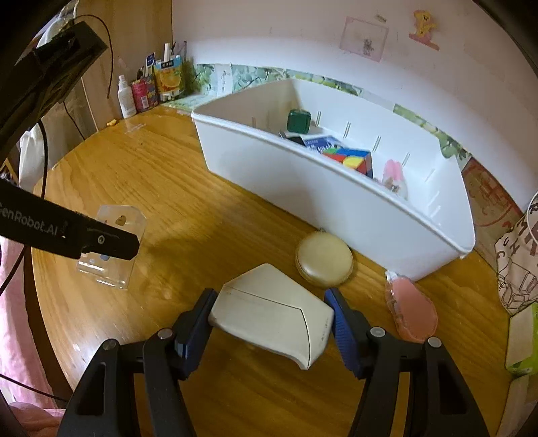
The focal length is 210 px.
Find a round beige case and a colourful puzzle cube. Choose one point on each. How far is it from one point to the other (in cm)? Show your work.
Round beige case: at (324, 264), depth ≈ 17.6 cm
Colourful puzzle cube: at (353, 161), depth ≈ 17.7 cm
Gap in the image plane ≈ 10.0 cm
Depth gap = 17.7 - 17.6 = 0.1 cm
Total distance = √(gap in the image plane² + depth gap²) = √(10.0² + 0.1²) = 10.0 cm
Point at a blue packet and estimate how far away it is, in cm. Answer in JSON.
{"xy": [319, 143], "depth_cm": 25.3}
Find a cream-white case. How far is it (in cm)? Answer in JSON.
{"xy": [272, 319], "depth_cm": 9.7}
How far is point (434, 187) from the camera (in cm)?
24.8
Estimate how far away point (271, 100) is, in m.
0.29
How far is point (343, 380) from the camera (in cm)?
13.3
